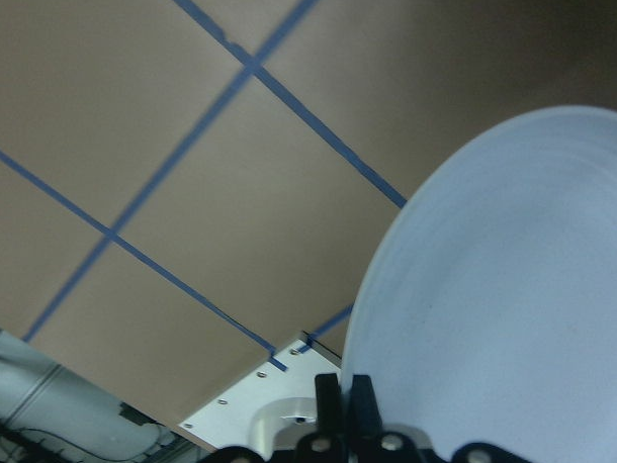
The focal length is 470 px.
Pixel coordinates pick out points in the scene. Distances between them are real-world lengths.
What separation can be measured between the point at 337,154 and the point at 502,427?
0.829 ft

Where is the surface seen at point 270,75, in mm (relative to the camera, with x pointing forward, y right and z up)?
(376, -30, 125)

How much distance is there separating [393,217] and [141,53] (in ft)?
0.845

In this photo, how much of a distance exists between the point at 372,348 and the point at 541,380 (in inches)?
3.73

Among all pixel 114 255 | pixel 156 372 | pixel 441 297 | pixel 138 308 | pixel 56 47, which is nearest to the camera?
pixel 441 297

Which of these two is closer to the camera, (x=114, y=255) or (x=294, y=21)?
(x=294, y=21)

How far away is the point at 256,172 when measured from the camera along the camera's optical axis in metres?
0.426

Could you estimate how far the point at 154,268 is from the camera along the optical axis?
506 mm

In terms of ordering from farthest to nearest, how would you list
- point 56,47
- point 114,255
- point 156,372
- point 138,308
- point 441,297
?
point 156,372 > point 138,308 > point 114,255 > point 56,47 > point 441,297

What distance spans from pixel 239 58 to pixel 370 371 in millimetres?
277

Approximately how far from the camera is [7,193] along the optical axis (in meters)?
0.475

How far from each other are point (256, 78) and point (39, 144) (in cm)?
22.2

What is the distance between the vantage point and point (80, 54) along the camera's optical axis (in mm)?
386

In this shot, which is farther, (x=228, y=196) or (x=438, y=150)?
(x=228, y=196)

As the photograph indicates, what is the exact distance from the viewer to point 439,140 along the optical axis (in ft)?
1.273

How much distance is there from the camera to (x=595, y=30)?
0.329 meters

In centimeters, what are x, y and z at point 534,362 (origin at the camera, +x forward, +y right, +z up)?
(22.3, 10.7, -6.2)

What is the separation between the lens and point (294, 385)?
54.6 centimetres

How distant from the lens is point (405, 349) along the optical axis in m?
0.202

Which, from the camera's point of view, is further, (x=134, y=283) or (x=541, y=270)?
(x=134, y=283)

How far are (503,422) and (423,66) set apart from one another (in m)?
0.255

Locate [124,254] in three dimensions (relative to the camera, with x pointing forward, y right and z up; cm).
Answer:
(49.9, -19.6, -2.4)

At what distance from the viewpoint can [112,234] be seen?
1.594 feet
